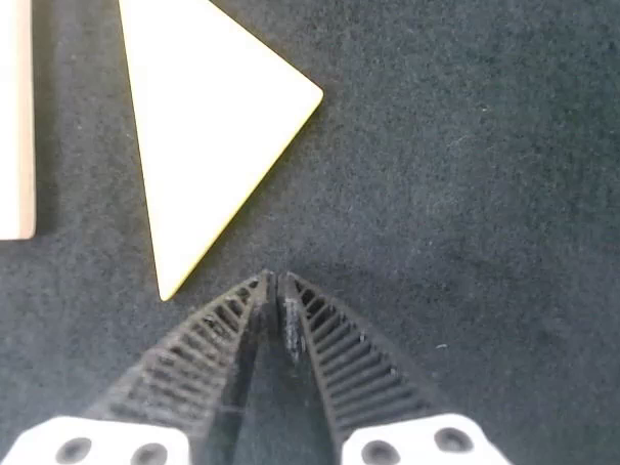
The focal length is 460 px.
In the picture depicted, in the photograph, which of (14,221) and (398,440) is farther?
(14,221)

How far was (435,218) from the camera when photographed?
6.12 inches

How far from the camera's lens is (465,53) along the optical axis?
0.154 m

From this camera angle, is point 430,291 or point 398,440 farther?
point 430,291

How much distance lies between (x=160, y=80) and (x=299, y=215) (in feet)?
0.202

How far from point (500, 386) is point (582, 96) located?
101 mm

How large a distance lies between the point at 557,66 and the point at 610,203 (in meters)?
0.049

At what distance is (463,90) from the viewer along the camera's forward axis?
0.506 feet

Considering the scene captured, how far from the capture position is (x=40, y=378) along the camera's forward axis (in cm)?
15.1

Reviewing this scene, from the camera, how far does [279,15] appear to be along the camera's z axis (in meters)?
0.150

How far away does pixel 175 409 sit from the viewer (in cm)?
8.6

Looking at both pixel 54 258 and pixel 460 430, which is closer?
pixel 460 430

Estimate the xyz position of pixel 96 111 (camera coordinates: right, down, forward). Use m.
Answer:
(-0.069, -0.039, 0.150)

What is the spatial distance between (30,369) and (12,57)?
9.8 centimetres

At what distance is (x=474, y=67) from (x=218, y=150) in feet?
0.291

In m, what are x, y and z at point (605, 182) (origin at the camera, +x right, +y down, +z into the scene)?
(0.099, -0.017, 0.158)

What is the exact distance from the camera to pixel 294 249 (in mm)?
155

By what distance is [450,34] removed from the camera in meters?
0.154

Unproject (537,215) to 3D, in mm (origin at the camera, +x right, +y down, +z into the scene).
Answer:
(76, -6, 157)

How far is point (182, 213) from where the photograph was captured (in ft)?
0.490

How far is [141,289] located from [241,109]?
6.8 centimetres
